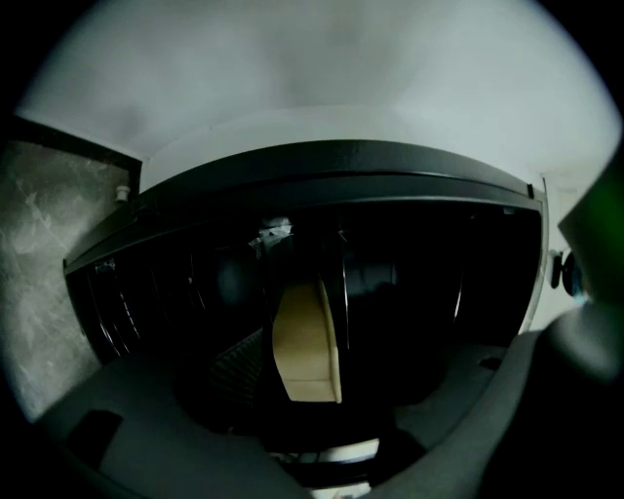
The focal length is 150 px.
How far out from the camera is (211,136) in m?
0.32

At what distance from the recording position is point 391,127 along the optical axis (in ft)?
1.12

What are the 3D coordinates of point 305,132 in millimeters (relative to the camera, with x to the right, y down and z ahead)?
(-20, -326, 340)

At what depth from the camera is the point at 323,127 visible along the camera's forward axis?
1.112 feet

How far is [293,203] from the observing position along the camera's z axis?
0.09 metres

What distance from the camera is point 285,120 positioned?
32.9 cm

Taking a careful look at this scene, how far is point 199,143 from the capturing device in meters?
0.32

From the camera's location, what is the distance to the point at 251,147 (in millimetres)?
342

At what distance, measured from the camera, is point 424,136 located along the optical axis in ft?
1.14

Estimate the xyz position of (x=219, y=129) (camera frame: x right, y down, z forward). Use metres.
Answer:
(-0.276, -0.361, 0.319)

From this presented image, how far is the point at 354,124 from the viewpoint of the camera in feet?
1.11

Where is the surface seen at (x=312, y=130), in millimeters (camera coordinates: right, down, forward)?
(-1, -333, 340)
